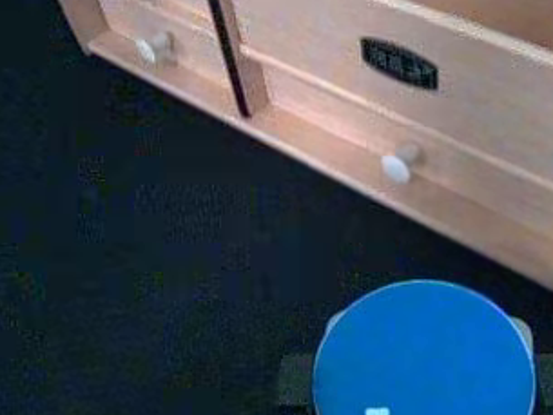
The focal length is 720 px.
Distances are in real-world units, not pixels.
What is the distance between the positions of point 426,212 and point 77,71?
0.650 ft

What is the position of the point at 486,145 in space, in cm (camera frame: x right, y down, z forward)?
(6.8, -2.0, 22.6)

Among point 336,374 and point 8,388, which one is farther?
point 8,388

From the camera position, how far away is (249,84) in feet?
0.976

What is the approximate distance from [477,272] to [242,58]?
12.4 centimetres

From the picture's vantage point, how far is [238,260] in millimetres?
275

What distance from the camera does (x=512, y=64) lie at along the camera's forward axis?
19.5 cm

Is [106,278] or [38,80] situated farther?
[38,80]

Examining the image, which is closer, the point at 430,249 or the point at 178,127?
the point at 430,249

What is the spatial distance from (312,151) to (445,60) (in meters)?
0.093

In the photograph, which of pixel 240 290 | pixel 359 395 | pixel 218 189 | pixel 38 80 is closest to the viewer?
pixel 359 395

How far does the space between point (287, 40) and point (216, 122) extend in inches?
2.92

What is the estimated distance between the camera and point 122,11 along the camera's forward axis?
1.139ft

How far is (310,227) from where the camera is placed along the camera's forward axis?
0.279 metres

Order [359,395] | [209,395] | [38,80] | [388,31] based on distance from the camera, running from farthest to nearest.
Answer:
[38,80] > [209,395] > [388,31] > [359,395]

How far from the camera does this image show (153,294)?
27.3cm

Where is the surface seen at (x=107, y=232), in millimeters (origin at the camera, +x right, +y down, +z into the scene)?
(-65, 9, 296)

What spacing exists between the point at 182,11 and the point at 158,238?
9.6cm

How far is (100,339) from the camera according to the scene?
0.265 metres

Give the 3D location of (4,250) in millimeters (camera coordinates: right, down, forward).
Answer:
(-105, 16, 300)

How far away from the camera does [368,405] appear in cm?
14.1

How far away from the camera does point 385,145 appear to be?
0.900ft

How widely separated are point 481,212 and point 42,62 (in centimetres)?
23.8
